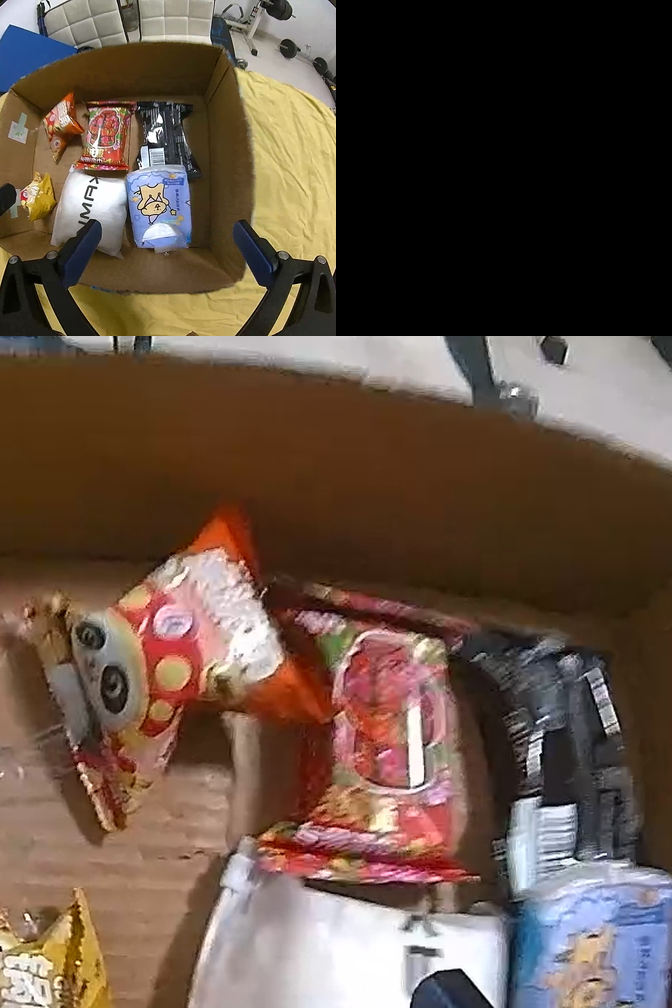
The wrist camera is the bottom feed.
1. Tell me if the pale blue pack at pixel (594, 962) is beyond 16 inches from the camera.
no
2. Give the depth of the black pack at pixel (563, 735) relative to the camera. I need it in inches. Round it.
11 inches
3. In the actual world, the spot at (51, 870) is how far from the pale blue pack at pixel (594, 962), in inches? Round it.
8 inches
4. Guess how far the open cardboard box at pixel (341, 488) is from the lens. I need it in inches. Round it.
10 inches
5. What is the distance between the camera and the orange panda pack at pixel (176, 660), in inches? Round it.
8 inches
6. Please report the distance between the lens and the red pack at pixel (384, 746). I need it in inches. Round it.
10 inches
